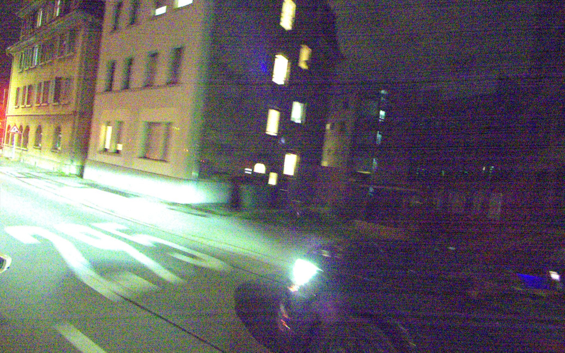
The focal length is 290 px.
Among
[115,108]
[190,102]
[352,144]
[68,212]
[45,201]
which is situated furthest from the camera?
[352,144]

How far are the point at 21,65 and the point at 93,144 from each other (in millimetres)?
17727

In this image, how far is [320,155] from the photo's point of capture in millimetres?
19929

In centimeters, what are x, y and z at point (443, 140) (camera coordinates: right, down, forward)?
(2801, -745, 5087)

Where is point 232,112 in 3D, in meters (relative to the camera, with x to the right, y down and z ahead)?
(-2.30, -3.07, 12.96)

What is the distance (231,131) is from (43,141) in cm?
1746

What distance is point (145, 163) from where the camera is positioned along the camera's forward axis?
13.1m

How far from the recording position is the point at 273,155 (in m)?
15.7

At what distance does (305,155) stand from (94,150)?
1207cm

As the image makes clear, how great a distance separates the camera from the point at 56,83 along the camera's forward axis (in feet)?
65.1

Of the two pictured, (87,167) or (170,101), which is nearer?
(170,101)

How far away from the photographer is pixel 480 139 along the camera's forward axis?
4597cm

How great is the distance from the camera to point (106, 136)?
1595cm

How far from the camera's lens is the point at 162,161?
1224 cm

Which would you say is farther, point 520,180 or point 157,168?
point 520,180

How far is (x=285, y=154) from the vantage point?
16606 mm

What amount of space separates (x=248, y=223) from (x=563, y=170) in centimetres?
1548

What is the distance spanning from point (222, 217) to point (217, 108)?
5.17 metres

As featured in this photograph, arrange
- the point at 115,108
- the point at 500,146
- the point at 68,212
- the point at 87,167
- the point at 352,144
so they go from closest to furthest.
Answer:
the point at 68,212, the point at 115,108, the point at 87,167, the point at 352,144, the point at 500,146

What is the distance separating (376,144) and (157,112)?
82.1 feet

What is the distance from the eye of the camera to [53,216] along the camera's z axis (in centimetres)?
698

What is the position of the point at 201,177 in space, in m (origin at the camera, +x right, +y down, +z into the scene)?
(-3.42, -0.28, 12.00)

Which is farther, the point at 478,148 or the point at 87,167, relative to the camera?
the point at 478,148
